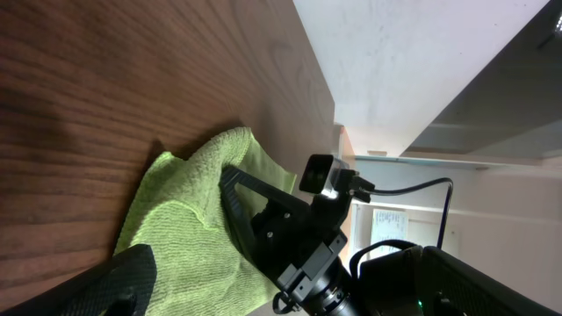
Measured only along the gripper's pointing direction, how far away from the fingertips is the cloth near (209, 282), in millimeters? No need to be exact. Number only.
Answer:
81
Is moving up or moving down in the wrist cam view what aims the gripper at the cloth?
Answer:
down
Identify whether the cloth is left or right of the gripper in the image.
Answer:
left
